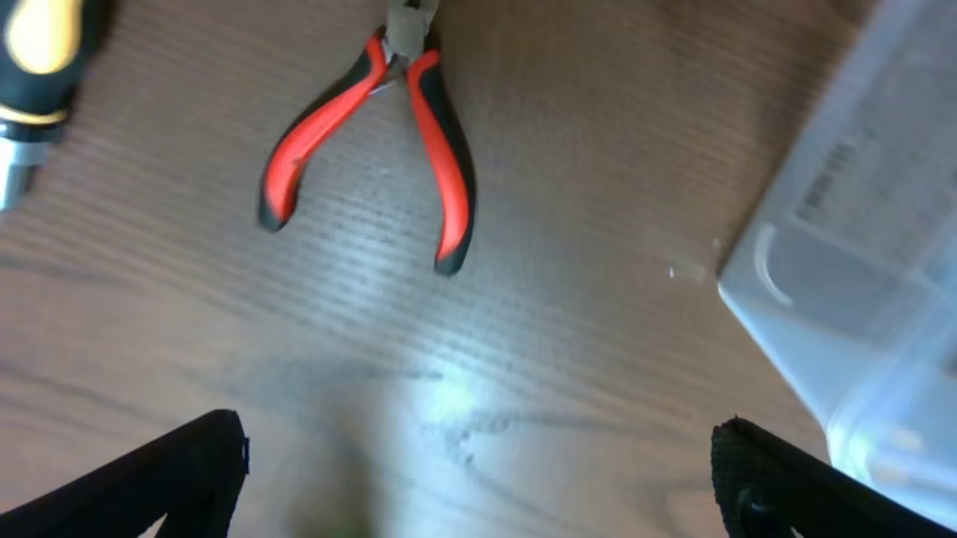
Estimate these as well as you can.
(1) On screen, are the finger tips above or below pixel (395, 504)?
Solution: The finger tips appear above pixel (395, 504) in the photo.
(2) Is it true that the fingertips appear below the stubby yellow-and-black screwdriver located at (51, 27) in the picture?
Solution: Yes.
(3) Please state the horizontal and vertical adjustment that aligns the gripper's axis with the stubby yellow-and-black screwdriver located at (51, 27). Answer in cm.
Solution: Move 13.1 centimetres to the left and 7.4 centimetres up.
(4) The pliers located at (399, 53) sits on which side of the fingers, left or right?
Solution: It's left for the pliers located at (399, 53).
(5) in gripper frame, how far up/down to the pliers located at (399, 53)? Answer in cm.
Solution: The gripper's vertical error to the pliers located at (399, 53), expressed in its own frame, is 6.6 centimetres up.
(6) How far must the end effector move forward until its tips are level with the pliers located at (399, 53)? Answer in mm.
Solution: That'd be 120 millimetres.
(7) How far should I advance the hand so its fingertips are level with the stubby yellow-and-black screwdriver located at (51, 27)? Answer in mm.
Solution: 93 millimetres ahead.
